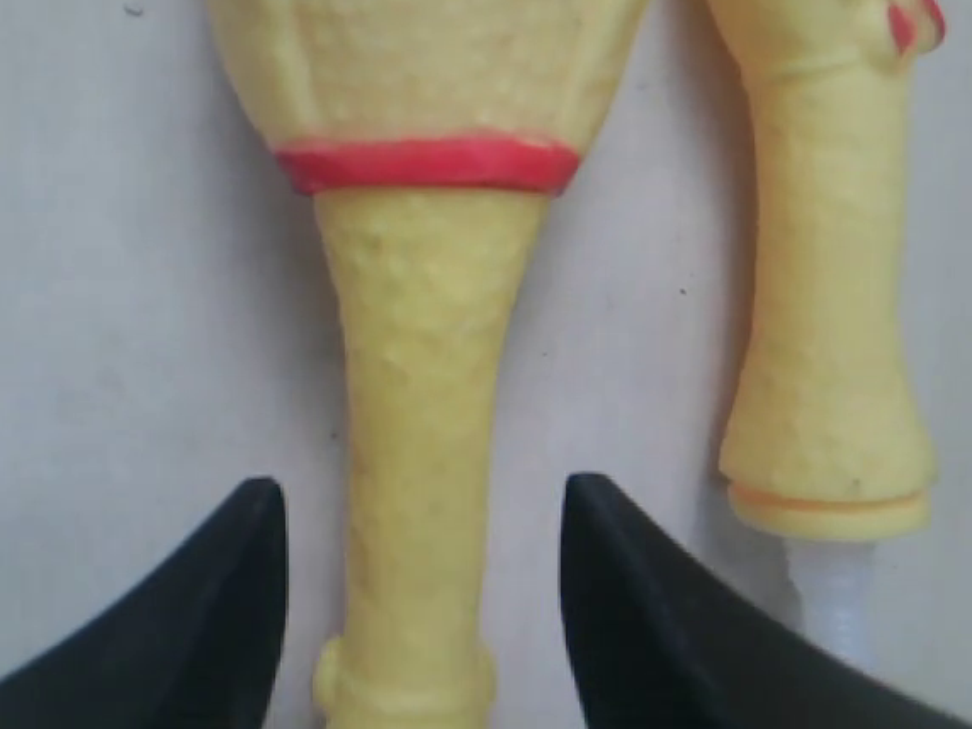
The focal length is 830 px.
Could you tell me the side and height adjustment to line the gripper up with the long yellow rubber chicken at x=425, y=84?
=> 1 millimetre to the right, 61 millimetres up.
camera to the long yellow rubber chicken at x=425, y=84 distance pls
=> Roughly 117 millimetres.
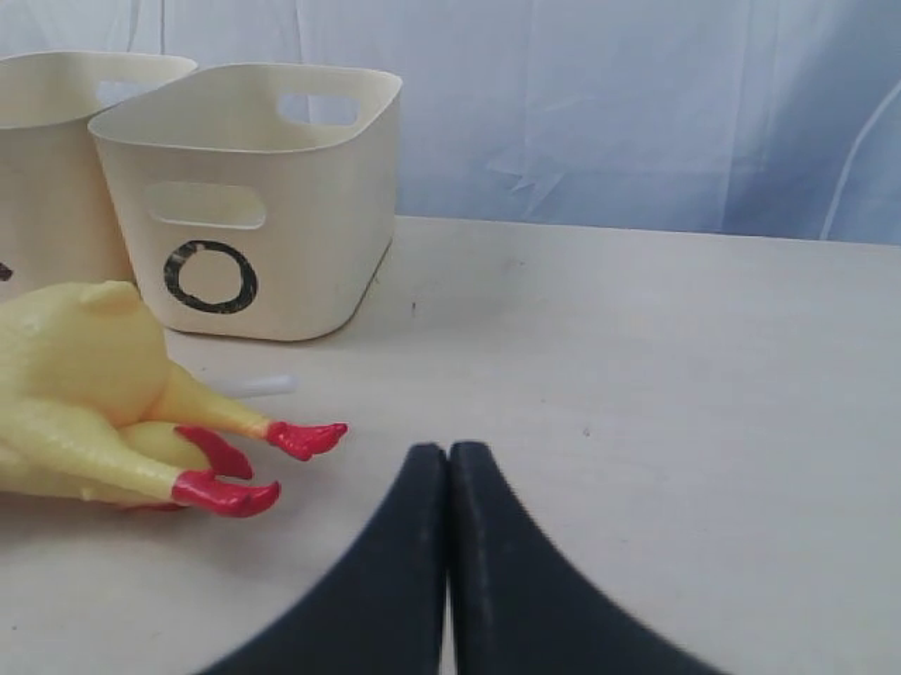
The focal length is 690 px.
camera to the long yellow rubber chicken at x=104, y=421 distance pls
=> Roughly 314 millimetres.
